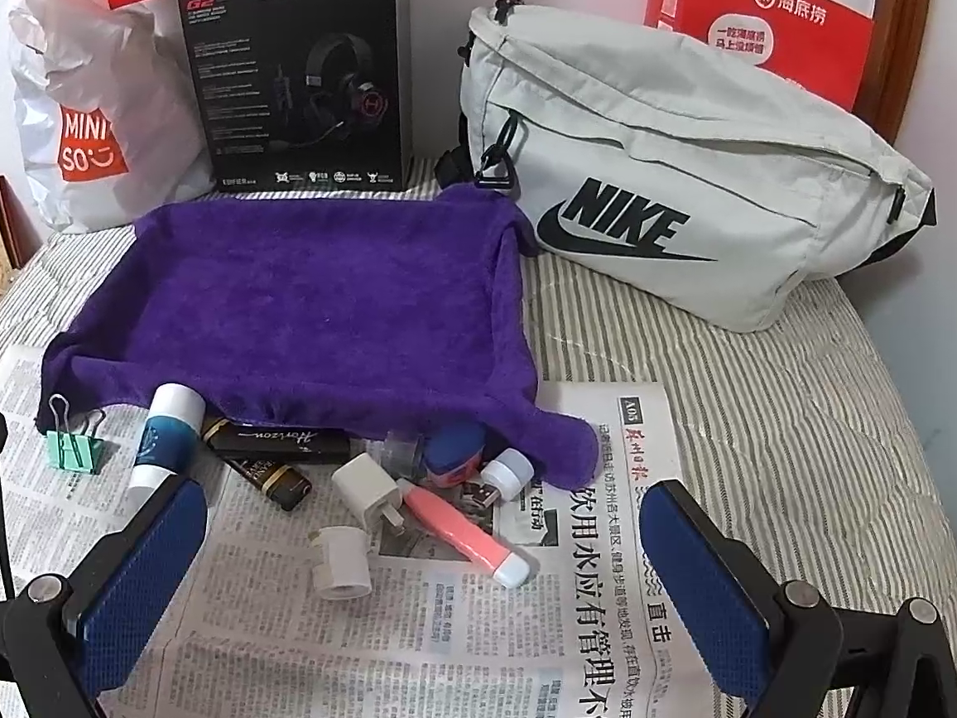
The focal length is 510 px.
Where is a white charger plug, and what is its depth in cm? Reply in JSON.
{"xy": [367, 493], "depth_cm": 25.3}
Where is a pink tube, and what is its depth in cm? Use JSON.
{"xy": [462, 530], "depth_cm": 25.1}
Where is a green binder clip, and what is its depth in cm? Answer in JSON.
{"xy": [71, 447], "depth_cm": 27.7}
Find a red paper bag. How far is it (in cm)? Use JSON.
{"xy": [756, 21], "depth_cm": 32.1}
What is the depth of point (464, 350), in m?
0.348
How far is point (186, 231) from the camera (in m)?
0.438
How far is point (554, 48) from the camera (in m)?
0.331
